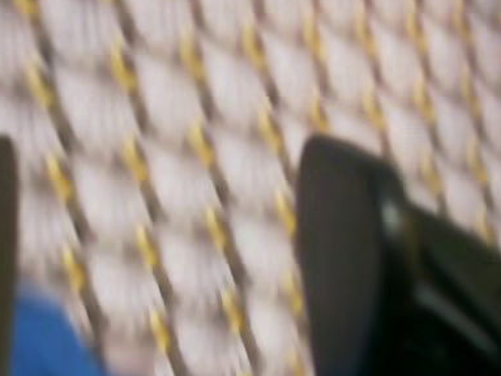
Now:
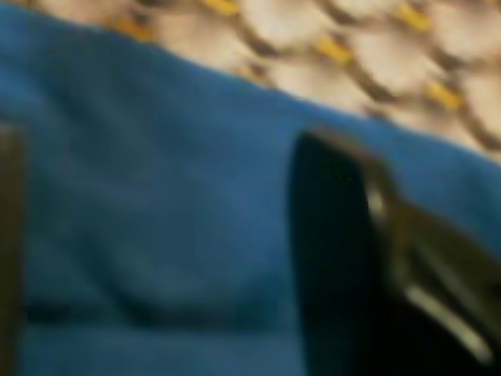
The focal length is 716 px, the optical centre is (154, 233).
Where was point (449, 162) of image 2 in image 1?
out of view
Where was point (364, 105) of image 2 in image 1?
out of view
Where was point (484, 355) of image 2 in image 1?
on the gripper
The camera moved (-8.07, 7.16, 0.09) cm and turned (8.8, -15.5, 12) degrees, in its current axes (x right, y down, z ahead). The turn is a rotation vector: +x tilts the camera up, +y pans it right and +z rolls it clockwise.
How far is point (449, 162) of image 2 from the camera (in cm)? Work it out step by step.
Same point in image 1: out of view, so can't triangulate
Depth by eye: about 19.7 cm
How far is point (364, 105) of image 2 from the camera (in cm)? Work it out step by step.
Same point in image 1: out of view, so can't triangulate
Depth by eye: about 21.4 cm
